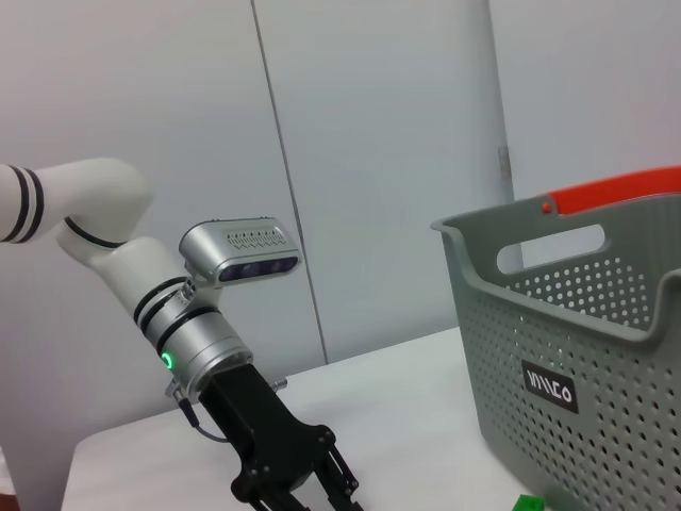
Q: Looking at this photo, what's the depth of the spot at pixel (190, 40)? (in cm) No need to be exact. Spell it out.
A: Seventy-six centimetres.
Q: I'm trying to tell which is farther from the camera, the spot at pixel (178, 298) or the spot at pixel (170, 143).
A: The spot at pixel (170, 143).
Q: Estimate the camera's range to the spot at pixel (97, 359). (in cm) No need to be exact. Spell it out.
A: Seventy-eight centimetres.
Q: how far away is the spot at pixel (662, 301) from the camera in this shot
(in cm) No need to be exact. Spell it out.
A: Twenty-nine centimetres.
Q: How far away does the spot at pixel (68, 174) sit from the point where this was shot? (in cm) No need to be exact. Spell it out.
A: Fifty centimetres.
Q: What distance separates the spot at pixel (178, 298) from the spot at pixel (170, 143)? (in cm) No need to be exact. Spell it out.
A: Thirty-two centimetres.
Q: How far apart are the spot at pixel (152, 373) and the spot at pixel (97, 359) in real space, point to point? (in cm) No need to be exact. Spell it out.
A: Seven centimetres.
